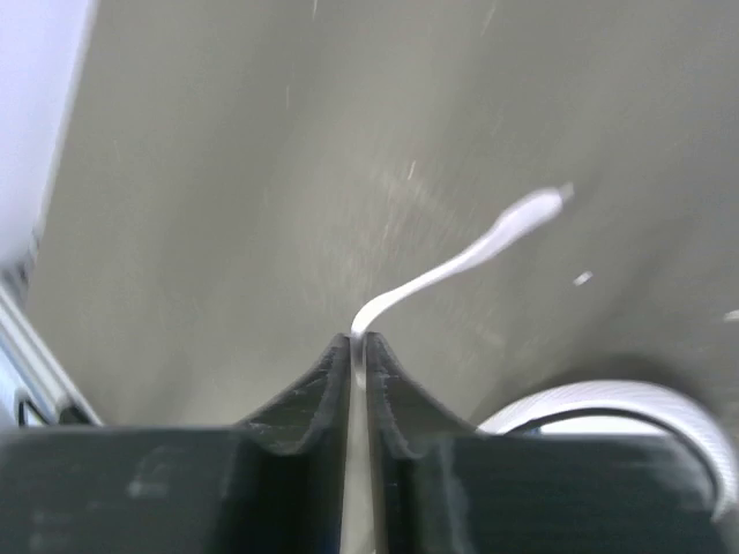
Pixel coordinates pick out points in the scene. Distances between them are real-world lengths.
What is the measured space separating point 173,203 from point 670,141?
0.34 metres

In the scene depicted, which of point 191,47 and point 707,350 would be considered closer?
point 707,350

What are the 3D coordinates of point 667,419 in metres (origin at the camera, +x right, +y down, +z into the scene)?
(0.119, 0.055, 0.179)

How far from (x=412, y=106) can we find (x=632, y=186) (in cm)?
12.2

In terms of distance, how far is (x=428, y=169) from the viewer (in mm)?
256

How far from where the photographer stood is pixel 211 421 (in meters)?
0.37

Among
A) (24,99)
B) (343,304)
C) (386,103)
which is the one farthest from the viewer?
(24,99)

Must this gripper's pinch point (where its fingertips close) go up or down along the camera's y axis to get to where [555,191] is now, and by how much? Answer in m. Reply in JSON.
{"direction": "up", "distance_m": 0.065}

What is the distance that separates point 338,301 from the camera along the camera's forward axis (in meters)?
0.29

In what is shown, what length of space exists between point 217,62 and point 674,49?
0.29 metres

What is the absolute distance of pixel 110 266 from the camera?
0.42m

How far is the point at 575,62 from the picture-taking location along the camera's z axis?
214 mm

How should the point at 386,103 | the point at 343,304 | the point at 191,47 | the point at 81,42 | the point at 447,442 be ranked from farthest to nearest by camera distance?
the point at 81,42 > the point at 191,47 > the point at 343,304 > the point at 386,103 > the point at 447,442

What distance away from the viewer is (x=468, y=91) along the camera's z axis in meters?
0.24

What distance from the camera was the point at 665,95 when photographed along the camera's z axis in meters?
0.20

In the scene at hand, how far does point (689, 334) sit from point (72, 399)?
0.55m

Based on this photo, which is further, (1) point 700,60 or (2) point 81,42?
(2) point 81,42

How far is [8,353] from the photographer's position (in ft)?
1.75

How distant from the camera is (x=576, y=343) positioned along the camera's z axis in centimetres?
22.6

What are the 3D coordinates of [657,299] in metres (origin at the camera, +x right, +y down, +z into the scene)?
(0.133, 0.009, 0.207)

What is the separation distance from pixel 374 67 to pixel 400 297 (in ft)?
0.45

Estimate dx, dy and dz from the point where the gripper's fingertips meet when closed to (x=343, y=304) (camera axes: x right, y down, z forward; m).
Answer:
(-0.013, -0.005, 0.145)

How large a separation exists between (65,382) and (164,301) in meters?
0.20

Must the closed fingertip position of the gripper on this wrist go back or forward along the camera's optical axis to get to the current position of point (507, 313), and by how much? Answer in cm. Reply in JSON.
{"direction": "forward", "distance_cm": 9.3}

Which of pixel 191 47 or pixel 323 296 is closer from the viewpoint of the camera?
pixel 323 296

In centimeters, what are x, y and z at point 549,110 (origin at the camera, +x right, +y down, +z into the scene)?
(8.9, -8.4, 22.2)

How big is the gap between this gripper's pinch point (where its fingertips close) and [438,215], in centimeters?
12.9
